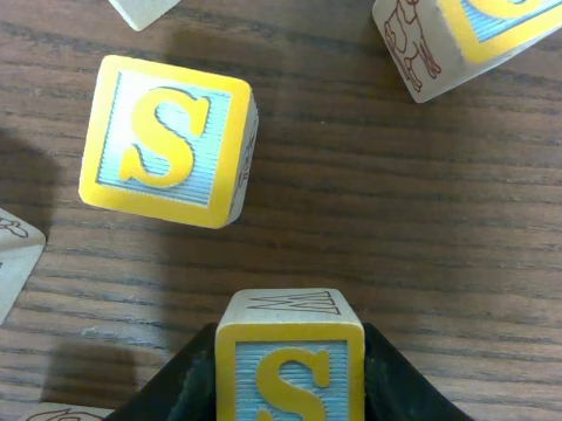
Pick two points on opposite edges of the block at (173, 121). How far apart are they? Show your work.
Real span ≈ 3.0 cm
Edges: (155, 216), (184, 68)
Span in pixels = √((184 − 155)² + (216 − 68)²) = 151 px
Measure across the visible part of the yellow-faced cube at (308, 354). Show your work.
Real span ≈ 2.9 cm
Edges: (216, 354), (363, 354)
Span in pixels = 363 − 216 = 147 px
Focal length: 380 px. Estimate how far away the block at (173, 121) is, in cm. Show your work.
Distance from the camera = focal length × real span ÷ span in pixels = 380 × 3.0 ÷ 151 = 7.5 cm
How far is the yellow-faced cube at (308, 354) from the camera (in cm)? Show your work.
Distance from the camera = focal length × real span ÷ span in pixels = 380 × 2.9 ÷ 147 = 7.5 cm
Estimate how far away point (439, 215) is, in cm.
10.5
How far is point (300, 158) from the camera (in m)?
0.105
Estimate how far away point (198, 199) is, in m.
0.075
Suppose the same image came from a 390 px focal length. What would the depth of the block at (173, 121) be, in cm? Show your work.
Distance from the camera = focal length × real span ÷ span in pixels = 390 × 3.0 ÷ 151 = 7.7 cm
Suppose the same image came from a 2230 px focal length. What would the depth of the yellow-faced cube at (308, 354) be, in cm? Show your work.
Distance from the camera = focal length × real span ÷ span in pixels = 2230 × 2.9 ÷ 147 = 44.0 cm
